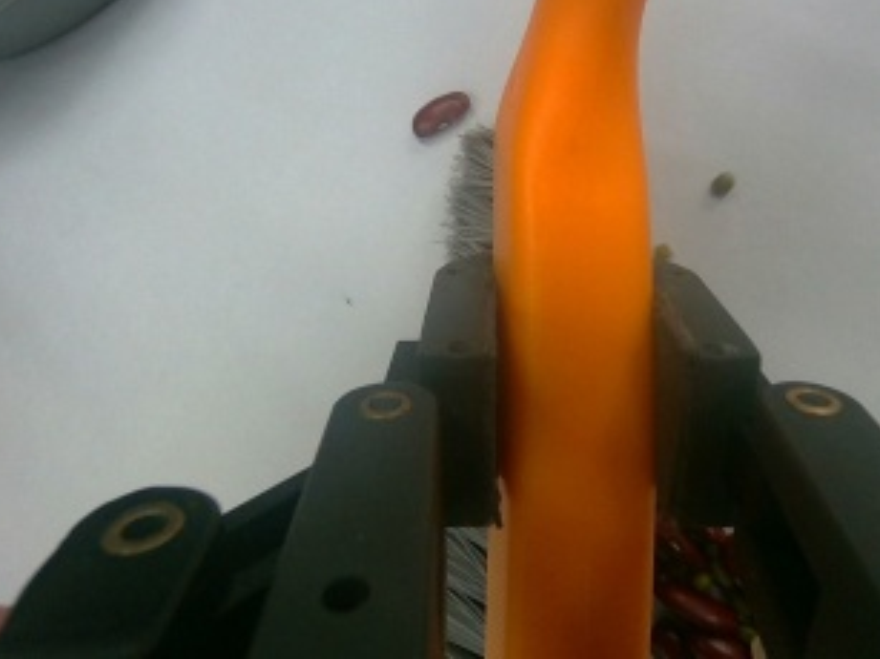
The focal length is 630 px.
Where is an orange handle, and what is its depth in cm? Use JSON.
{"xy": [568, 597], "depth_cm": 7.3}
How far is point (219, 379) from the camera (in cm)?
17.0
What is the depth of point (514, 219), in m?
0.078
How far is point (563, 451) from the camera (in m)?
0.078
